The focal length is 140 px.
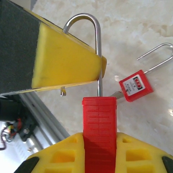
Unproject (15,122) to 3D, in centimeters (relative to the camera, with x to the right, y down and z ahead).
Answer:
(-20.9, 10.7, 43.0)

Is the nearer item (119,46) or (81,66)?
(81,66)

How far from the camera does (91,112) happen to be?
0.085 meters

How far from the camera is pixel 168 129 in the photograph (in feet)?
0.673

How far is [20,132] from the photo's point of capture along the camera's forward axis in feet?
1.359

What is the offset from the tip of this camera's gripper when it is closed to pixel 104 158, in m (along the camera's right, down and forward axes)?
(0.004, 0.005, -0.014)

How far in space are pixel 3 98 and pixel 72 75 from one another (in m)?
0.416

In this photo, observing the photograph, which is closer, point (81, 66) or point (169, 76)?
point (81, 66)

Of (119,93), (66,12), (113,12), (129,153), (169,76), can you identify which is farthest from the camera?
(66,12)

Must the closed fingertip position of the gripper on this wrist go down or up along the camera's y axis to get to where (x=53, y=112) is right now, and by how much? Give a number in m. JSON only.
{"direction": "down", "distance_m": 0.028}

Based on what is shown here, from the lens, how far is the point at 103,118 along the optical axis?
82 mm

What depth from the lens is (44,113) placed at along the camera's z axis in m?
0.382

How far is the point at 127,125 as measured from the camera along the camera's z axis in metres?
0.244

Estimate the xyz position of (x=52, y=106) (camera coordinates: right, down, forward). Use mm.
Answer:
(-86, 52, 367)

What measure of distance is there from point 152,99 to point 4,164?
468 millimetres

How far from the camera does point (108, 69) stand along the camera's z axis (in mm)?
292

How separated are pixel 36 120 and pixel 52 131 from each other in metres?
0.073

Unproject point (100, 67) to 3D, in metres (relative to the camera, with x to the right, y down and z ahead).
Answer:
(0.008, -0.011, 0.087)

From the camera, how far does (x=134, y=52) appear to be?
0.265m

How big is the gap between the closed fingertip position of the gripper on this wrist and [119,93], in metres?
0.179

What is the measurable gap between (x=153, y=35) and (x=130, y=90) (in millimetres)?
112

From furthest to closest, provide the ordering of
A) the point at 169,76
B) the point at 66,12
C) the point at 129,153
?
the point at 66,12 > the point at 169,76 > the point at 129,153

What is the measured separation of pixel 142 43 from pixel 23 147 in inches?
15.85

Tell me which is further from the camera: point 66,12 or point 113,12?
point 66,12

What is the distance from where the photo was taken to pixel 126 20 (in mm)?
291

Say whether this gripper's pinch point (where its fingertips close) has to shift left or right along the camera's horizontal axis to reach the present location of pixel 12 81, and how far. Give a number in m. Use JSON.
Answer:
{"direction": "left", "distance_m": 0.050}

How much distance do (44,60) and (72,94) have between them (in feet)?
0.859
